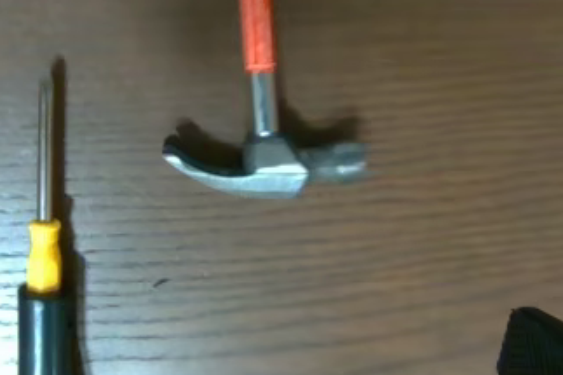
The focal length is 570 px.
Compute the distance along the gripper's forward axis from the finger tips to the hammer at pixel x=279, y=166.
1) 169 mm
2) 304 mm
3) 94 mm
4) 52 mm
3)
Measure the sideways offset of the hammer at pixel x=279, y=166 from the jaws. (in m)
0.017 m right
